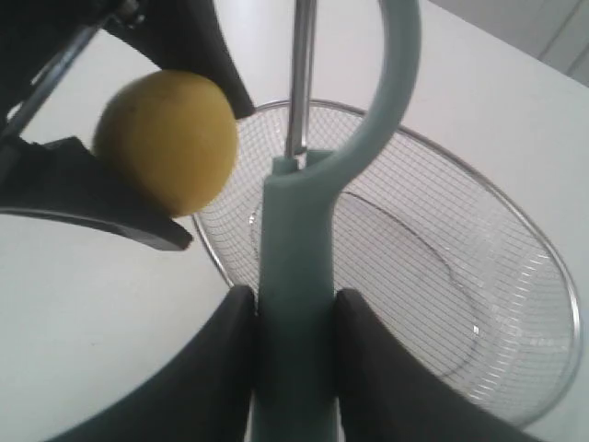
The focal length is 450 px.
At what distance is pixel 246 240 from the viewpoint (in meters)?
0.38

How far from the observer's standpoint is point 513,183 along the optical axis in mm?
465

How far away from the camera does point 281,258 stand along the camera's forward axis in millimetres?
106

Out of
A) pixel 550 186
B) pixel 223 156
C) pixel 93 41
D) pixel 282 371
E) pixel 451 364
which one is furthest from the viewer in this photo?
pixel 93 41

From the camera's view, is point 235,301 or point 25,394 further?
point 25,394

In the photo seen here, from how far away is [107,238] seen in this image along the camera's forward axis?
0.38 metres

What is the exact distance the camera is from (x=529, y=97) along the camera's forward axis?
0.55m

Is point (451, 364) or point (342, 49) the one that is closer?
point (451, 364)

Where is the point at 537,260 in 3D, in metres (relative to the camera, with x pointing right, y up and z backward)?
(0.184, -0.044, -0.345)

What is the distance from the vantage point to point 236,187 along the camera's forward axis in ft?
1.31

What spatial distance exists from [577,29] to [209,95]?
27.24 inches

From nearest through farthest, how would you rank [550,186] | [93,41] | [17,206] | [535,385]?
[17,206] < [535,385] < [550,186] < [93,41]

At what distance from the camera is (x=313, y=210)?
10.7 centimetres

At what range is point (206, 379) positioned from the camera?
77 mm

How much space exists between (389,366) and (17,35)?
0.13 metres

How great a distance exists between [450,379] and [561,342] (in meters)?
0.08

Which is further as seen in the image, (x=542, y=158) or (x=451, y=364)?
(x=542, y=158)

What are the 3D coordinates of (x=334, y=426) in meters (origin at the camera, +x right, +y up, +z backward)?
(0.009, -0.051, -0.104)

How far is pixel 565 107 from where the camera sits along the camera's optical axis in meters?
0.55

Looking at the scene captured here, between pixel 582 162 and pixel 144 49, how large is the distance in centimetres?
48.5

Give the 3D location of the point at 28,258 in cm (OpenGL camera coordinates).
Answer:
(-20.8, -4.4, -36.0)

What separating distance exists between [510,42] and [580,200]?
1.208 ft

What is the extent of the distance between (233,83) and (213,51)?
17mm
